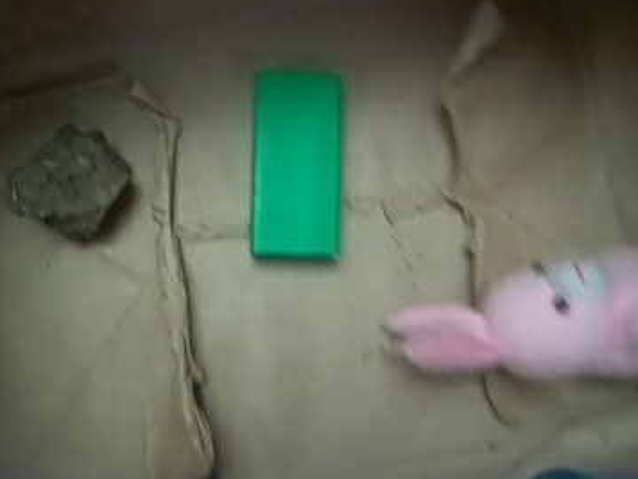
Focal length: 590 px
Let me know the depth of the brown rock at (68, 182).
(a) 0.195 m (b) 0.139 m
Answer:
a
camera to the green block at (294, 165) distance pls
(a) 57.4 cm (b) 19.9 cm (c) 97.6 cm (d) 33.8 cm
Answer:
b
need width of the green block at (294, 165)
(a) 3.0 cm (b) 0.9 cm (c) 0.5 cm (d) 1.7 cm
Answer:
a
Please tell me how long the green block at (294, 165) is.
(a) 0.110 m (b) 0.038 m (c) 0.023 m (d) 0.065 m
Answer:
d
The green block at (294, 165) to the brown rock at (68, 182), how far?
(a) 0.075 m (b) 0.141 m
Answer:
a
